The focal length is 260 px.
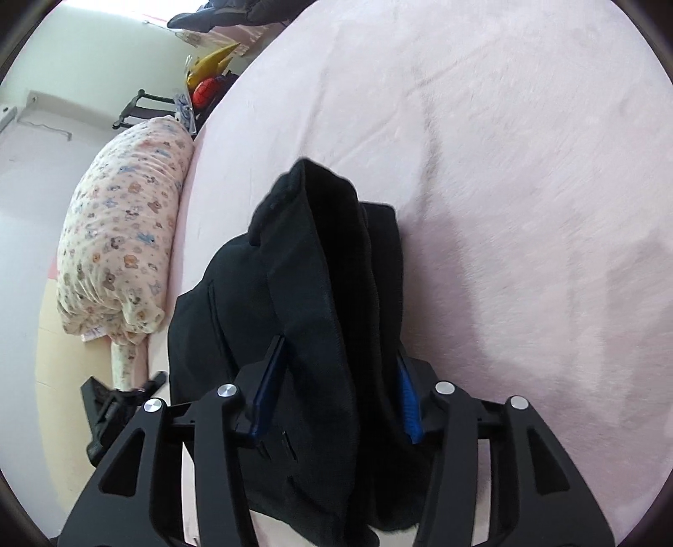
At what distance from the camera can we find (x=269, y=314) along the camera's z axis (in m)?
0.129

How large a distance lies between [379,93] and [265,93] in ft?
1.022

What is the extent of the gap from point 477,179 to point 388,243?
0.075 m

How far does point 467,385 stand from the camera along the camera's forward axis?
4.71 inches

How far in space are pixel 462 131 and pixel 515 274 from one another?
105mm

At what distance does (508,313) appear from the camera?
0.373 feet

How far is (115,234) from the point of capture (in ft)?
1.302

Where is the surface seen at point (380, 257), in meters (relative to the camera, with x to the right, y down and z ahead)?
(0.022, -0.008, 0.126)

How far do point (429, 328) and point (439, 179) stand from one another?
0.315 feet

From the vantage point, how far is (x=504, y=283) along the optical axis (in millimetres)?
118

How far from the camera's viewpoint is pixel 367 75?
22.0 centimetres

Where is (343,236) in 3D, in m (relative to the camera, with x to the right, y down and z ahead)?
(0.004, -0.017, 0.116)

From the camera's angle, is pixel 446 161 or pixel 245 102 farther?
pixel 245 102

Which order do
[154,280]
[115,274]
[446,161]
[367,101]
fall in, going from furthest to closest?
[154,280] > [115,274] > [367,101] > [446,161]

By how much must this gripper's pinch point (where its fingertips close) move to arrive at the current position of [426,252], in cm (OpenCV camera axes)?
(5.5, -5.0, 2.3)

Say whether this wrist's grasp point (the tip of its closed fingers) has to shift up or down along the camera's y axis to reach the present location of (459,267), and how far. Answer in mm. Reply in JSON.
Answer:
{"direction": "up", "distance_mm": 40}

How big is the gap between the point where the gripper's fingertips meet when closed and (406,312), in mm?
51

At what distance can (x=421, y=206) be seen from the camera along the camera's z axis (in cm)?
16.0

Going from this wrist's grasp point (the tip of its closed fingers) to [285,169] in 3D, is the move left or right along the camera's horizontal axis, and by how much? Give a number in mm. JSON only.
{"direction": "left", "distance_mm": 58}

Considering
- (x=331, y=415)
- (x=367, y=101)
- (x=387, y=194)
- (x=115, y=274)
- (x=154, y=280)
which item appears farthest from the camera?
(x=154, y=280)

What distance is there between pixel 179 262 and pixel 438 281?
0.521 meters

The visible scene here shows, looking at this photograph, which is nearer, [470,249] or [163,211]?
[470,249]

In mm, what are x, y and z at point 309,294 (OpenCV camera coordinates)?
(-11, 8, 106)

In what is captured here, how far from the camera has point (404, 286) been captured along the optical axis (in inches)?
6.22

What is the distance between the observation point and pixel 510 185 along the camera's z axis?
0.398 feet

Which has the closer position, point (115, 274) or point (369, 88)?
point (369, 88)

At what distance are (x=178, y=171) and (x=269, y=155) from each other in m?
0.493
